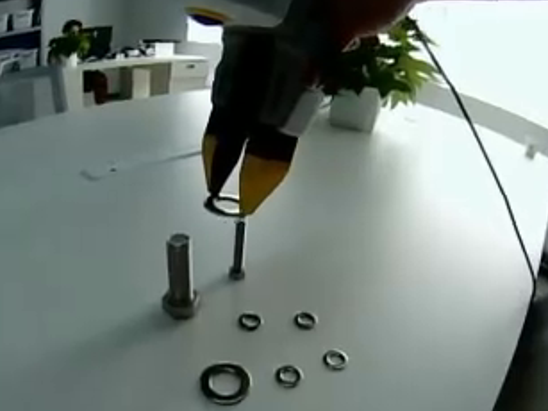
Camera-to-spot at 513,122 range? Round it.

2.19 m

Of the spot at 211,297 and the spot at 502,25, which lies nearer to the camera?

the spot at 211,297

Compute the depth of the spot at 61,90 in camera coordinates. Round it.

0.97 m

